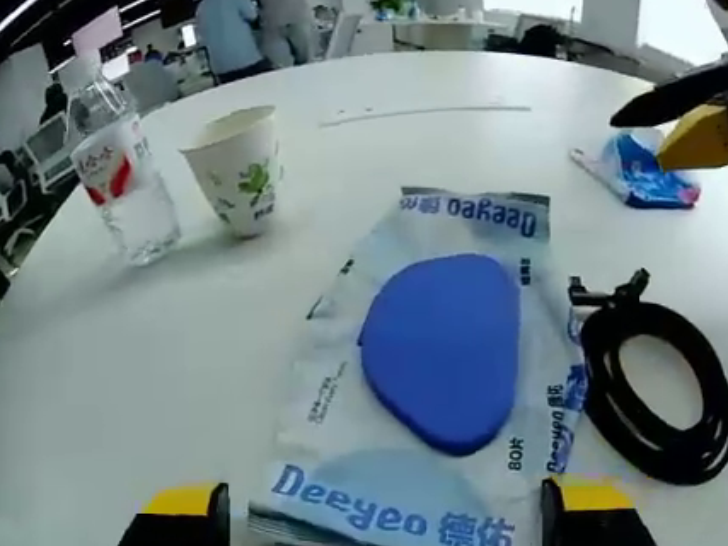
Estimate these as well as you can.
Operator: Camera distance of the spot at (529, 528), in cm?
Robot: 10.1 cm
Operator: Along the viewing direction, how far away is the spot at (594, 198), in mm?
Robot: 263 mm
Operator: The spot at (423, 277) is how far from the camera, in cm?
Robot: 19.0 cm
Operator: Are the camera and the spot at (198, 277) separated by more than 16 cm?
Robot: yes
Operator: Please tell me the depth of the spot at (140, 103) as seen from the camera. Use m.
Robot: 2.506 m
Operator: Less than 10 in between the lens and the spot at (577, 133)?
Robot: no
